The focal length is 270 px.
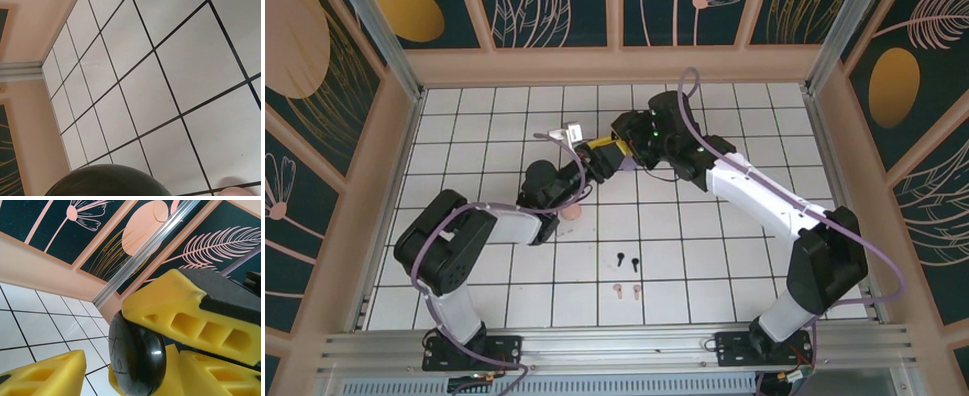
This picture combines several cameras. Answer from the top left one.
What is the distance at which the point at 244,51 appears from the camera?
287mm

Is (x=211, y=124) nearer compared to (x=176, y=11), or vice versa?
(x=211, y=124)

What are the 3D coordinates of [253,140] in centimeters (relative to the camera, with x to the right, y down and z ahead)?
(12.6, 4.4, 28.8)

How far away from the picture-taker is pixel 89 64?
0.53 metres

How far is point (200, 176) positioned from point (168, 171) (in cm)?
5.6

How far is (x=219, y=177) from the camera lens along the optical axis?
32.4cm

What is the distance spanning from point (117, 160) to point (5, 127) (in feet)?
1.20

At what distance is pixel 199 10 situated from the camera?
12.73 inches

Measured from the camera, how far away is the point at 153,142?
16.12 inches

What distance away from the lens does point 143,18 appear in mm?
397

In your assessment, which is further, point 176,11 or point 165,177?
point 165,177

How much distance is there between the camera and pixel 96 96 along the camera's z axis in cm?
52.2

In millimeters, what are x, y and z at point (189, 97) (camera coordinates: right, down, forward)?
(73, 0, 348)

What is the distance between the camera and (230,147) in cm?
30.9

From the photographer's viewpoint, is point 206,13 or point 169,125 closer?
point 206,13

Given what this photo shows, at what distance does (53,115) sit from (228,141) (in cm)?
51.8

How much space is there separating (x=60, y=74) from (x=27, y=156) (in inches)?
9.41

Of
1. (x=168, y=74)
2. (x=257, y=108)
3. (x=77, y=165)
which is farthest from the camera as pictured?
(x=77, y=165)

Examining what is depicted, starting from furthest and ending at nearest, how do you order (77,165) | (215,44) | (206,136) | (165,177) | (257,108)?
(77,165) → (165,177) → (206,136) → (215,44) → (257,108)

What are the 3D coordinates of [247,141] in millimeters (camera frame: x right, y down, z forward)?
(122, 46, 293)

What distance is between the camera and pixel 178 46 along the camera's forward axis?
352 mm

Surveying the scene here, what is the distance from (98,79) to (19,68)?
356mm

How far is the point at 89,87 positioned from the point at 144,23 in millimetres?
195
